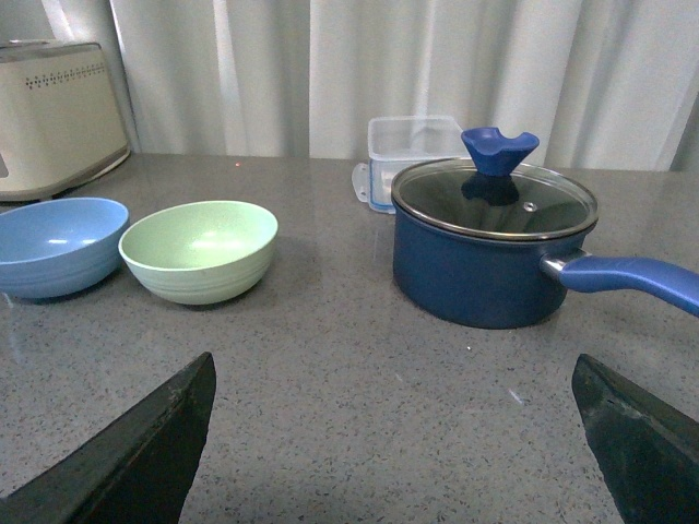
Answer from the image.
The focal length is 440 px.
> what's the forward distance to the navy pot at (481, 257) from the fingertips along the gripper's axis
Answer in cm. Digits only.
19.1
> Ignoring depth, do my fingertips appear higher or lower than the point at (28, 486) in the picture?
higher
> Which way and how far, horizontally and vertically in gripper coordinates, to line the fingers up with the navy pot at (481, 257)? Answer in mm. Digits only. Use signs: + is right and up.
83, -76
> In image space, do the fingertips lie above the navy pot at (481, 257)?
no
